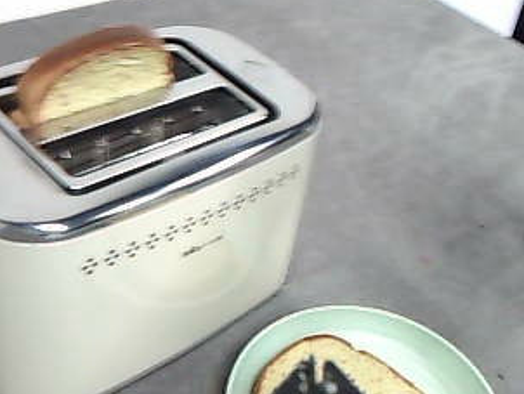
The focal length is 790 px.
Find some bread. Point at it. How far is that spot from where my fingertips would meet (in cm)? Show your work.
Where the fingertips would meet: pixel (315, 387), depth ≈ 13.3 cm
Bread: pixel (104, 66), depth ≈ 46.7 cm
Forward = object depth - fingertip depth = 46.7 - 13.3 = 33.4 cm
Right of the fingertips ≈ -12.5 cm
Down from the fingertips ≈ -12.2 cm
Distance = sqrt(forward^2 + right^2 + down^2) = sqrt(33.4^2 + (-12.5)^2 + (-12.2)^2) = 37.7 cm
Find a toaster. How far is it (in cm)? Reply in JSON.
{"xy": [98, 245], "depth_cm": 42.7}
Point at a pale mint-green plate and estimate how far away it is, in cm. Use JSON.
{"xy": [405, 344], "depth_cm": 60.9}
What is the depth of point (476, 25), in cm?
112.6
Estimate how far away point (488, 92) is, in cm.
97.8
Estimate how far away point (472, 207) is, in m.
0.789
